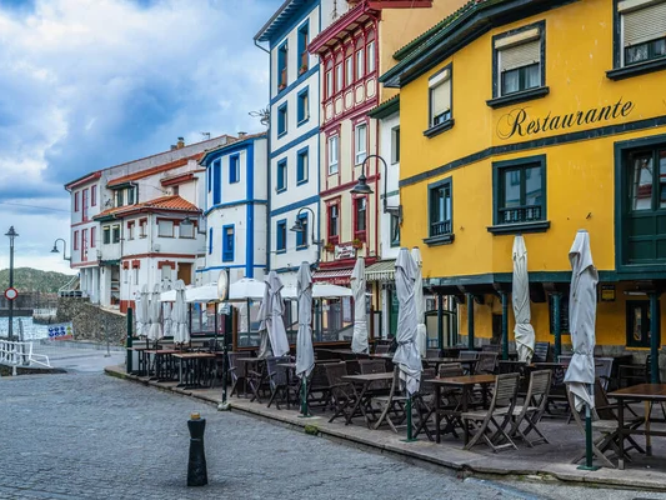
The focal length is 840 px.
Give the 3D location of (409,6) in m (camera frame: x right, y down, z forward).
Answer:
(2.74, -8.75, 30.27)

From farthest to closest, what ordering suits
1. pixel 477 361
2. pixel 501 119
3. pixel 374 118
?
pixel 374 118 → pixel 501 119 → pixel 477 361

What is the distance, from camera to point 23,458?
11.1 m

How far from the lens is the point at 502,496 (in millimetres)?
8577

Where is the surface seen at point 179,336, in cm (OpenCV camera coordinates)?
(-420, 237, 2289)

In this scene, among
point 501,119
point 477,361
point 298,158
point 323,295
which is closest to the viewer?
point 477,361

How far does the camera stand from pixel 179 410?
16.6 m

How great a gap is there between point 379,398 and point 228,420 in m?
3.37

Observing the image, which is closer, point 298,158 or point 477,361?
point 477,361

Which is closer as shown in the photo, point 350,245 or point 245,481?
point 245,481

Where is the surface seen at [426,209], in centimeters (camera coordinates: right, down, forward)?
(238, -103, 2134)

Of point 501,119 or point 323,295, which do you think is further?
point 323,295

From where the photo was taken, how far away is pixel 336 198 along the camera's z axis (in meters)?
33.5

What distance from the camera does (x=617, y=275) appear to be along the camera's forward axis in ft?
53.0

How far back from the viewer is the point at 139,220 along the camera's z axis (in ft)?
185

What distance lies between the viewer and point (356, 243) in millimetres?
31123

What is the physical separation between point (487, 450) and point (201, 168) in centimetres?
4978

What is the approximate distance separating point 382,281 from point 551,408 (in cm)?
1542

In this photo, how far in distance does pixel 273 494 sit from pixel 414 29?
79.9ft

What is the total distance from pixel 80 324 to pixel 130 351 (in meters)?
39.5

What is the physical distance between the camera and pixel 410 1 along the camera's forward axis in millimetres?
30272

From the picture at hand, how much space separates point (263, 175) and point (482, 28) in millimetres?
24284

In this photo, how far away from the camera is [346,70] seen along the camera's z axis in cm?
3301
